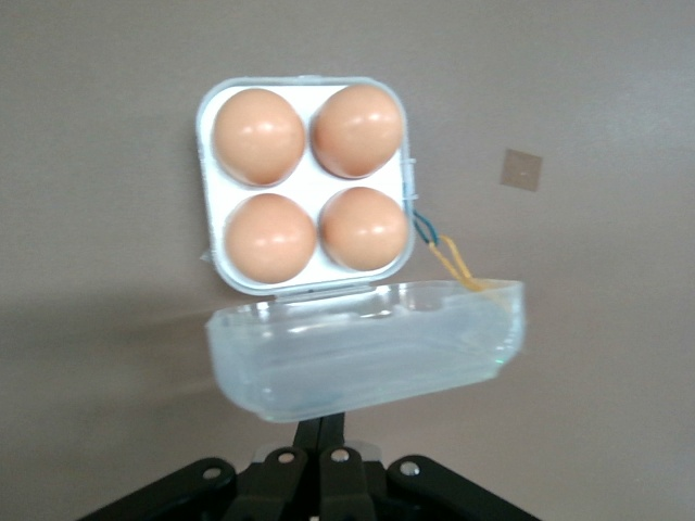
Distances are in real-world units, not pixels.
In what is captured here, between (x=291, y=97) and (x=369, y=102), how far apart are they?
0.038 m

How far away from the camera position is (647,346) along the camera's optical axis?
1.052ft

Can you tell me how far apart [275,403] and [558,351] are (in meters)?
0.239

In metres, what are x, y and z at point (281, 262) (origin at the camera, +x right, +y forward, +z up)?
(-0.030, 0.182, 0.001)

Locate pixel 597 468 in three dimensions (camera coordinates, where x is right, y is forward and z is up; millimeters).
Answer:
(190, 321, -157)

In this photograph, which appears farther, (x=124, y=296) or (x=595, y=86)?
(x=595, y=86)

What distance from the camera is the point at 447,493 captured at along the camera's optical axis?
3.90 inches

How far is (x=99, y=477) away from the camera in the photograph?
8.72 inches

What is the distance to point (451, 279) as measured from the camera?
266 mm

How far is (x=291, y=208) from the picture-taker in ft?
0.622

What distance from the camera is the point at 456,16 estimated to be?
24.7 centimetres

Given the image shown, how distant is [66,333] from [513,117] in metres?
0.282

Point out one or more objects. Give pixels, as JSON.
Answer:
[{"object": "hinged transparent lid", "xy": [365, 347]}]

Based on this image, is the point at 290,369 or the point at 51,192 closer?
the point at 290,369

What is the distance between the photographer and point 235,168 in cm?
18.3

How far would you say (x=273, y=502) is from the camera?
9.1 cm

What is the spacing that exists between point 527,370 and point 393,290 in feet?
0.403

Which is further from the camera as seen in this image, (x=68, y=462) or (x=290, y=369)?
(x=68, y=462)
